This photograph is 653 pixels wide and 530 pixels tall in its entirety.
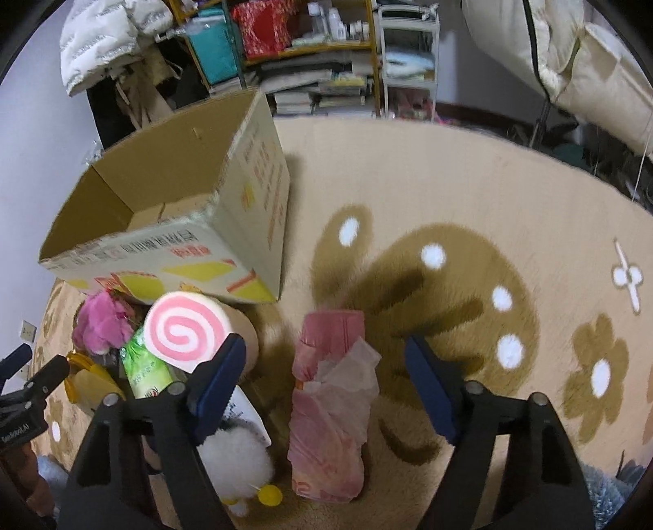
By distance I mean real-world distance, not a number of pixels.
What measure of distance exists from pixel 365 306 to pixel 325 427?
3.78 inches

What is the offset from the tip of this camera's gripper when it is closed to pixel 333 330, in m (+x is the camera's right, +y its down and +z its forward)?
(0.005, 0.004, 0.038)

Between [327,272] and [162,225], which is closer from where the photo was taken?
[162,225]

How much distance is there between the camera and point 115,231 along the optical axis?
246 mm

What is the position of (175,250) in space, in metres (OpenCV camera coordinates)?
(-0.079, -0.010, 0.116)

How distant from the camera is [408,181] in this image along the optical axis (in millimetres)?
246

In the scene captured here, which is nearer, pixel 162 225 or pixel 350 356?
pixel 162 225

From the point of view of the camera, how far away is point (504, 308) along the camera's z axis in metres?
0.17

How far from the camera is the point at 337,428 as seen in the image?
13.4cm

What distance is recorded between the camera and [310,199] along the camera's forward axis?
0.25m

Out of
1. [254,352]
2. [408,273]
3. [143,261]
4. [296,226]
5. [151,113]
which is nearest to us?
[143,261]

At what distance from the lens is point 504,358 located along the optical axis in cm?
15.4

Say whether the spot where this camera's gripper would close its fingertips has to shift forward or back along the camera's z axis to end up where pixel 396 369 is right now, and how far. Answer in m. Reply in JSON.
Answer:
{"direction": "forward", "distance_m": 0.039}

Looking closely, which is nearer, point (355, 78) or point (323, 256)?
point (323, 256)

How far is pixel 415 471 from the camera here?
129mm

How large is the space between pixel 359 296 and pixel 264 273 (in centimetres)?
7.7

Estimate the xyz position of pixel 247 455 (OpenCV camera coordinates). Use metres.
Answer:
(-0.050, 0.120, 0.125)

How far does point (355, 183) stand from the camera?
0.26 meters

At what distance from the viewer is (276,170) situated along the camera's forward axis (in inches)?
8.01

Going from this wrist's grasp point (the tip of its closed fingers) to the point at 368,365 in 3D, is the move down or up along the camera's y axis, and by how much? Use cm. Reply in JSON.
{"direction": "down", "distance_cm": 2.3}

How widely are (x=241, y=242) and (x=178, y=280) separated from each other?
0.06 m

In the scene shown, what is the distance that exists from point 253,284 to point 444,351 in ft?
0.48

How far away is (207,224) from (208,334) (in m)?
0.08

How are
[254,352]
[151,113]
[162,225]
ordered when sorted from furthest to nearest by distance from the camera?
[151,113]
[254,352]
[162,225]

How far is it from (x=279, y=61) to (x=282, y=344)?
1.01 meters

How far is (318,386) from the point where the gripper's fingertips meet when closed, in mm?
44

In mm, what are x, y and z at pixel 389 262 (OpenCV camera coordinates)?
(54, -7, 207)
